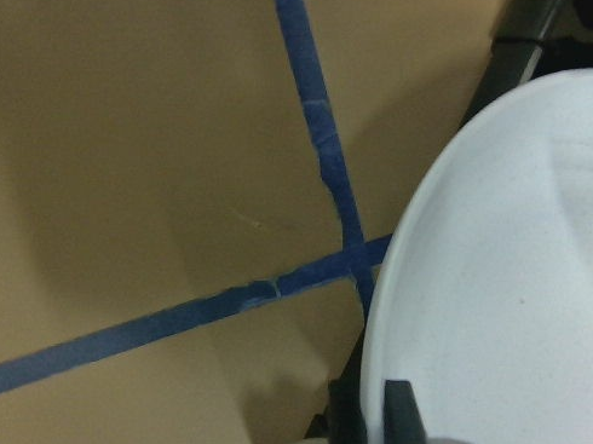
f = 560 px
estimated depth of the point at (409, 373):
0.176 m
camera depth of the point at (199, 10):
0.185 m
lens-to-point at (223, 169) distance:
0.194 m
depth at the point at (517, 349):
0.193 m
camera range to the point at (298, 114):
0.197 m
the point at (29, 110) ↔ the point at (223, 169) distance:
0.063 m
